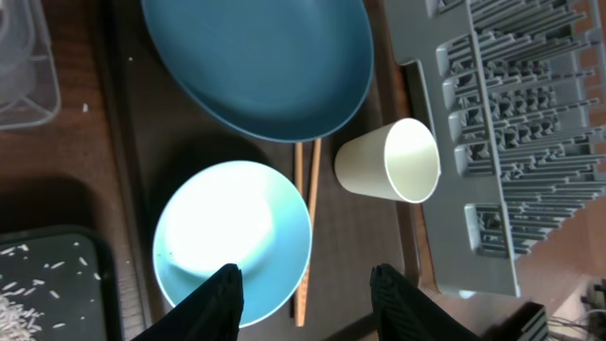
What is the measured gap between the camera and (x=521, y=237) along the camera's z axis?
0.415 meters

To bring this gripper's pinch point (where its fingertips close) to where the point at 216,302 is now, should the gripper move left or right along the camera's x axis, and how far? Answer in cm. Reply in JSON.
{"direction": "left", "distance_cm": 2.0}

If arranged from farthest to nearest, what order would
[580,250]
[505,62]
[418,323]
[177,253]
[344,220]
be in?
[580,250]
[505,62]
[344,220]
[177,253]
[418,323]

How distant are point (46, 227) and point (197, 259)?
100 mm

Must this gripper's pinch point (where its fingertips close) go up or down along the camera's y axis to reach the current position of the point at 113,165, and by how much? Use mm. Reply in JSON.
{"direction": "up", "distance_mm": 38}

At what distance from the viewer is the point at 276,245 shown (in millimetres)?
270

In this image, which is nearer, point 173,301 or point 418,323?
point 418,323

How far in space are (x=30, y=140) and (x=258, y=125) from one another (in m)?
0.153

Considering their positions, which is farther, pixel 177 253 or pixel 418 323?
pixel 177 253

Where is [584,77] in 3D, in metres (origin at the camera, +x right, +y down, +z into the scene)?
(0.555, -0.187, 0.606)

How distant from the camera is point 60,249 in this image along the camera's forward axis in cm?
20.1

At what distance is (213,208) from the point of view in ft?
0.829

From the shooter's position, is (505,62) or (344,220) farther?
(505,62)

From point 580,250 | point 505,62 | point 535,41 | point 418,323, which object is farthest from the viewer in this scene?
point 580,250

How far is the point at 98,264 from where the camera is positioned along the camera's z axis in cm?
21.2

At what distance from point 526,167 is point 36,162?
2.300ft

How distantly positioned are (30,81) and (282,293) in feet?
0.740

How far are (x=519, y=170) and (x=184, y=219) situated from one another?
0.556 meters

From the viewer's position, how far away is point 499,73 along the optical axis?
0.518 m

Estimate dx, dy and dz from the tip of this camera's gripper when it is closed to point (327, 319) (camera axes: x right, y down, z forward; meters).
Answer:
(0.023, 0.119, 0.219)

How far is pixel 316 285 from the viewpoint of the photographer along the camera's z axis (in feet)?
1.019

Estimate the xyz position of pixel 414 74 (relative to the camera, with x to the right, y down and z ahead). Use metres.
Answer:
(0.137, -0.122, 0.387)

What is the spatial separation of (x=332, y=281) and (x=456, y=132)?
0.721 feet

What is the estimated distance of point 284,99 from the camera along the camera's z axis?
0.966 ft

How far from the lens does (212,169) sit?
0.217 meters

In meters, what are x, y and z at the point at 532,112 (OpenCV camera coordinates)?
(0.436, -0.113, 0.585)

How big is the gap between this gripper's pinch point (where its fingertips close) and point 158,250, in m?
0.145
